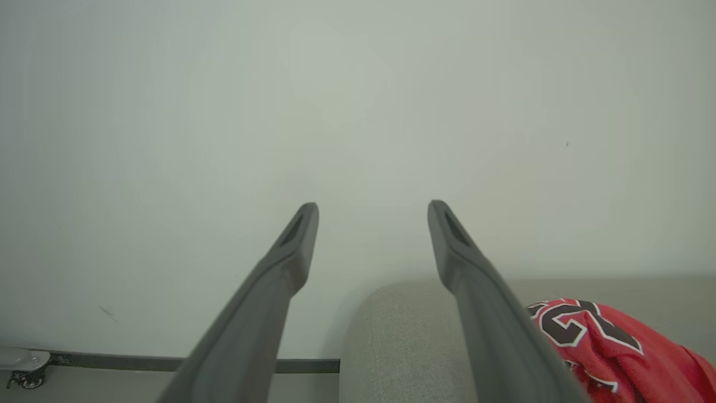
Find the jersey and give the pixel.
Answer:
(609, 346)

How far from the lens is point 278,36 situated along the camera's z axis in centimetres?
35.2

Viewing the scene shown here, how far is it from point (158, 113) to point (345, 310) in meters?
0.47

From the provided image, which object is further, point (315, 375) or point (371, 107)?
point (315, 375)

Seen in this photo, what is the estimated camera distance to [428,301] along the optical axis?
0.40m

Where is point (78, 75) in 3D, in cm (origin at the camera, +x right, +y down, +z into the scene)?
(-39.1, -20.1, 36.4)

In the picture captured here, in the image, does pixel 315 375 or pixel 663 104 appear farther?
pixel 315 375

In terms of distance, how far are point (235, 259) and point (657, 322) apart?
0.65 m

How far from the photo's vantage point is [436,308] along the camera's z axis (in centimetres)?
38.4

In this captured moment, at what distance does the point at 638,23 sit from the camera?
344 millimetres

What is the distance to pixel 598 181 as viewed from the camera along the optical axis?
0.45m

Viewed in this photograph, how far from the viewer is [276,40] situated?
35.4cm

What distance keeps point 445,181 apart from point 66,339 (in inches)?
34.17

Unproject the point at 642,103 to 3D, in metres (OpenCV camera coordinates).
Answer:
(0.430, -0.173, 0.392)

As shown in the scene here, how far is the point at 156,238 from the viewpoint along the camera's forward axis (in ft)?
1.57

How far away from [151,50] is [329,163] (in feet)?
0.91

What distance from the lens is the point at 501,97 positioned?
39.1cm
